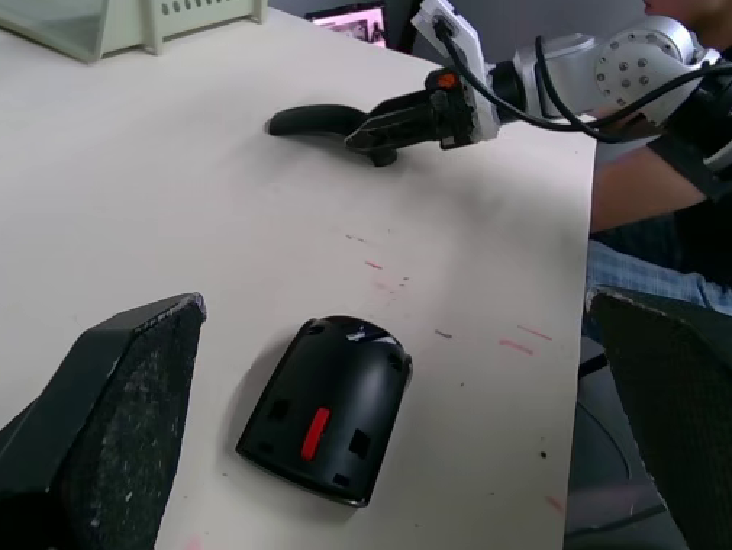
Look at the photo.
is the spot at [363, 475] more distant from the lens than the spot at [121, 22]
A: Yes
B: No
B
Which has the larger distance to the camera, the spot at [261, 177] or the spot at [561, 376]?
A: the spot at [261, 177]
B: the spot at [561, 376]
A
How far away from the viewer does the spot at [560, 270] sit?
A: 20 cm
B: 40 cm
B
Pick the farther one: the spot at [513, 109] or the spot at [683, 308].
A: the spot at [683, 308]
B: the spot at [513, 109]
B
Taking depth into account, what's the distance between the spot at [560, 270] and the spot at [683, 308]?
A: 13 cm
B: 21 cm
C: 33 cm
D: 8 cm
C
